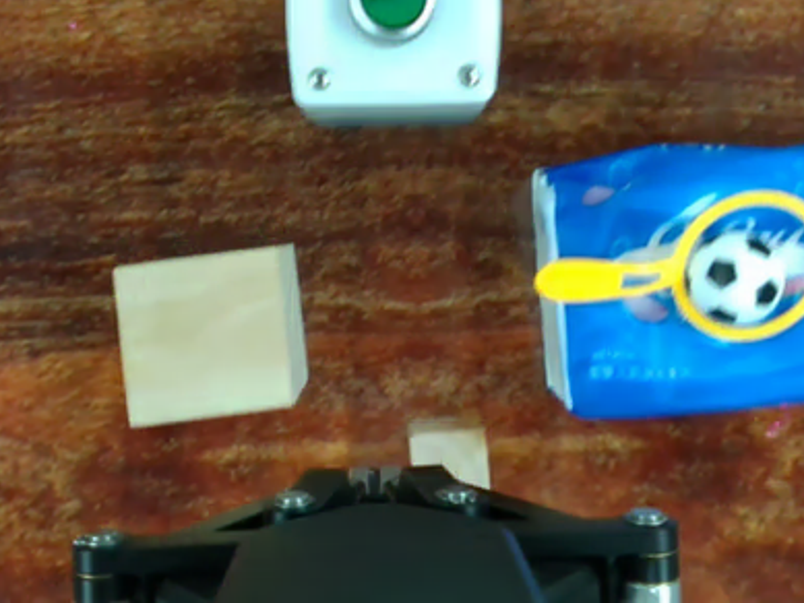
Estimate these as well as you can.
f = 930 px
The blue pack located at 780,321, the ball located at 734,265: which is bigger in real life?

The blue pack.

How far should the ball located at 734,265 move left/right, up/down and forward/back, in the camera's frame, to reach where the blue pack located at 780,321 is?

Right: 21 mm, down: 22 mm and forward: 10 mm.

